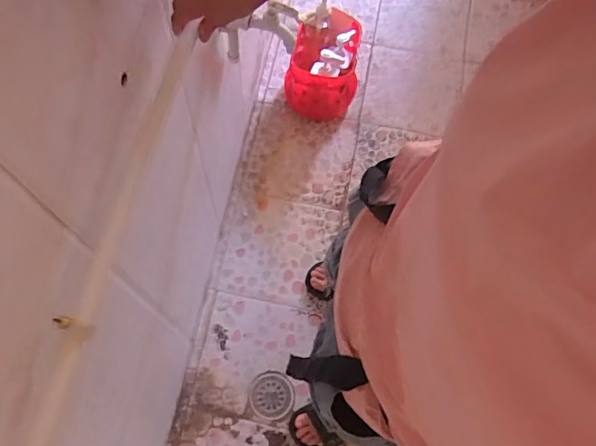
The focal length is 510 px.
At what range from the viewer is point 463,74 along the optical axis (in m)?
1.590

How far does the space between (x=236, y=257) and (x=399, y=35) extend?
875 millimetres

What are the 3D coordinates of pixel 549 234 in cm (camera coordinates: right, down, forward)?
(10.2, 0.5, 21.2)

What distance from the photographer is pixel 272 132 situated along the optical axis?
148.9 cm

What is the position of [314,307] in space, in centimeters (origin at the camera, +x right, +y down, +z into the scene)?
(4.3, 22.1, 132.9)

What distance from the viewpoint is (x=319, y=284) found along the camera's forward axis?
132.7cm

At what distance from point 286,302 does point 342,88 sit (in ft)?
1.932

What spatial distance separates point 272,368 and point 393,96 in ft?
2.938

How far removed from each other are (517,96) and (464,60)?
1475 millimetres

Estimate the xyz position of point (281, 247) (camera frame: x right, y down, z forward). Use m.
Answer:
(-0.045, 0.067, 1.374)

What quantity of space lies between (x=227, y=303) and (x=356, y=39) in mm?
802

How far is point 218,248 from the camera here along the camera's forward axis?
136.8cm

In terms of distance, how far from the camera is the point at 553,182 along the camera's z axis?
21.5cm

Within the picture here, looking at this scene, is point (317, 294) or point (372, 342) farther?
point (317, 294)

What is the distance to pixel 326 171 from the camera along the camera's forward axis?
4.773 feet

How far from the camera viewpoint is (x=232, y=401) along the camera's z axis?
124.0 centimetres

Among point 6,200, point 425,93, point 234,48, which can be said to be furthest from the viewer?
point 425,93

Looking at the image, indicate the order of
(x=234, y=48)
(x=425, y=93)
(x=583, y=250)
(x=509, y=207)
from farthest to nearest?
1. (x=425, y=93)
2. (x=234, y=48)
3. (x=509, y=207)
4. (x=583, y=250)

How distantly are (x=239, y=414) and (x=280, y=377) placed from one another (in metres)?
0.134

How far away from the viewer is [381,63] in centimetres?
161.8

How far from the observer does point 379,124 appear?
1529 mm

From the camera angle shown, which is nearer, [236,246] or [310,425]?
[310,425]
